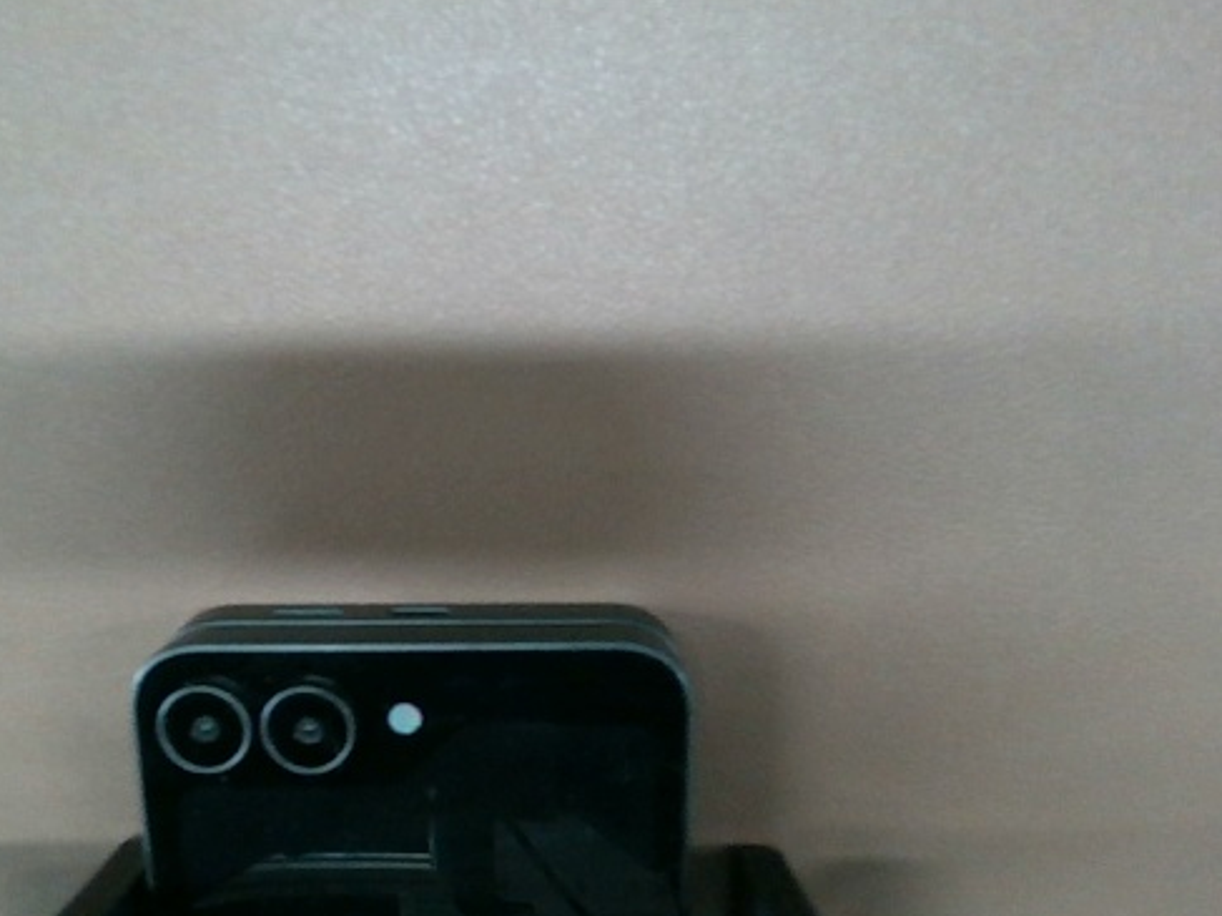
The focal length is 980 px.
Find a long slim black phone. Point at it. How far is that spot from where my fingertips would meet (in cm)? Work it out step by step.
Where the fingertips would meet: at (451, 870), depth ~ 16.4 cm
Long slim black phone: at (417, 806), depth ~ 12.1 cm
Ahead = object depth - fingertip depth = 12.1 - 16.4 = -4.3 cm
Right of the fingertips ~ -0.1 cm
Down from the fingertips ~ -2.4 cm
Straight-line distance = sqrt(ahead**2 + right**2 + down**2) = sqrt((-4.3)**2 + (-0.1)**2 + (-2.4)**2) = 4.9 cm
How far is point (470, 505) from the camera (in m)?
0.130
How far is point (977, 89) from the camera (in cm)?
11.5
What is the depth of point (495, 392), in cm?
12.6
